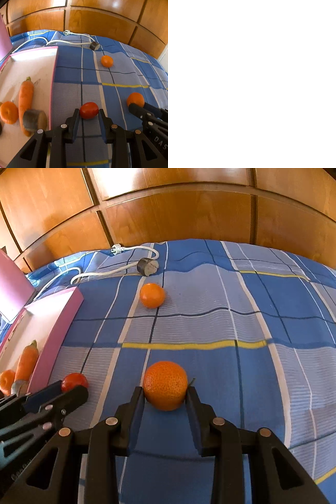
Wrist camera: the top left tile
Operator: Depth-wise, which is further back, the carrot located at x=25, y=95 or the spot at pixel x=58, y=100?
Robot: The more distant is the spot at pixel x=58, y=100.
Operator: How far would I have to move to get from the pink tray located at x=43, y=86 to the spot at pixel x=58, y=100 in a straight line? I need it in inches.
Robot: Looks like 1.9in.
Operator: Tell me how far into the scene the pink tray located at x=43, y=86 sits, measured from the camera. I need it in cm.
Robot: Around 14.8cm.
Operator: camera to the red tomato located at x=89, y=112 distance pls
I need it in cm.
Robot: I'd say 11.2cm.
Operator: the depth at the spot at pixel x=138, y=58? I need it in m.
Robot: About 0.297m.
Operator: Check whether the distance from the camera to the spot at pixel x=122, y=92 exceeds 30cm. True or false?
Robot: False
